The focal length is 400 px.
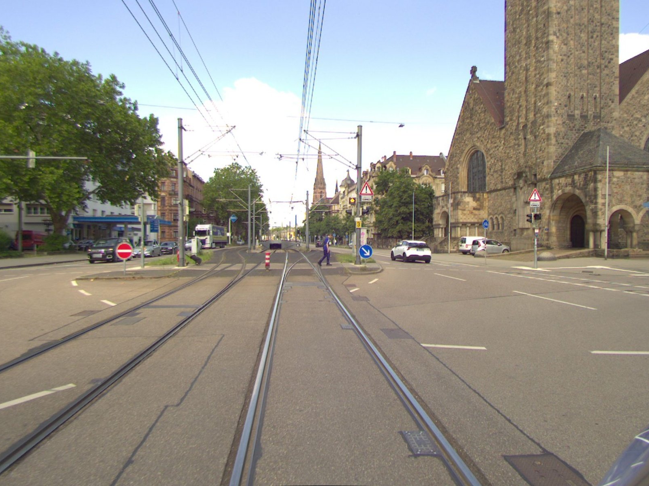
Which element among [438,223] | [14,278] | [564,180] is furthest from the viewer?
[438,223]

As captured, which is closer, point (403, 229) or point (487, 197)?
point (487, 197)

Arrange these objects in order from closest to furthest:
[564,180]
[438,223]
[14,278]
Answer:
[14,278] → [564,180] → [438,223]

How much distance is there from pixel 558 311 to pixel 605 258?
2468cm

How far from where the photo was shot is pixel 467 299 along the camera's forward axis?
9884mm

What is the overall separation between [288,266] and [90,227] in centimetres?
6217

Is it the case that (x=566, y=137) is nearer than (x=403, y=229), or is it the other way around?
(x=566, y=137)

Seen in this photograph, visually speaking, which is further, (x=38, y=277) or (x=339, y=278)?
(x=38, y=277)

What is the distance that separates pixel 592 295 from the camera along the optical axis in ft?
36.5

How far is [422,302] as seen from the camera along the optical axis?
30.9 feet

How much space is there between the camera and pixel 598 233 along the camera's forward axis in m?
30.7

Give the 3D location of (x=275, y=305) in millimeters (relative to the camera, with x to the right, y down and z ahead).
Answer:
(-1100, 1346, 9033)

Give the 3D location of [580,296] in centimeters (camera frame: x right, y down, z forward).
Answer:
(686, 138, 1082)

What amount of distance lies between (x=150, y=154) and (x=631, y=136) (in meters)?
49.0

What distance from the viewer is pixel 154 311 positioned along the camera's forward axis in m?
8.16

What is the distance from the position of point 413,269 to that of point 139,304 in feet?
44.4

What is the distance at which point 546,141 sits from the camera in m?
36.3

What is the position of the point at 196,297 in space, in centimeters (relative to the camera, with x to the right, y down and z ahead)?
(-316, 130, 997)

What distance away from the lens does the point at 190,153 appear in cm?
2037

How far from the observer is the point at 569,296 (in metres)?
10.7

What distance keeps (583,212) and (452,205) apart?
1375cm

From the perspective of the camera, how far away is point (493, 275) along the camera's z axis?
17274 mm

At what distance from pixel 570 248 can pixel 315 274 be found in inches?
1171
